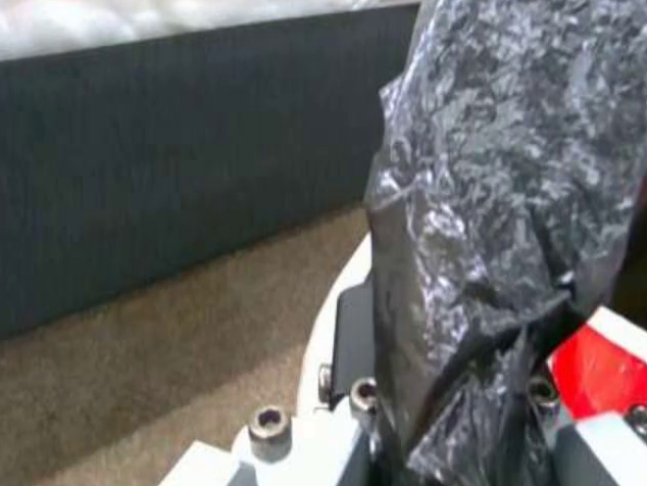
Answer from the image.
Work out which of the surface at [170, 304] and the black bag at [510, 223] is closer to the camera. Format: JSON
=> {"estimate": "black bag at [510, 223]"}
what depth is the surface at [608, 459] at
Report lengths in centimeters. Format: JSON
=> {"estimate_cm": 7.4}
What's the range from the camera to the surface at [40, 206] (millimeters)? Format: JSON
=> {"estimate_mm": 302}
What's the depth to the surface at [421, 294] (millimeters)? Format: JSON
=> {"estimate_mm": 80}
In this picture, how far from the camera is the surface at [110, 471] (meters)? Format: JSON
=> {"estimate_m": 0.470}
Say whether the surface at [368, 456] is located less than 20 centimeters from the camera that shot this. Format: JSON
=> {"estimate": true}
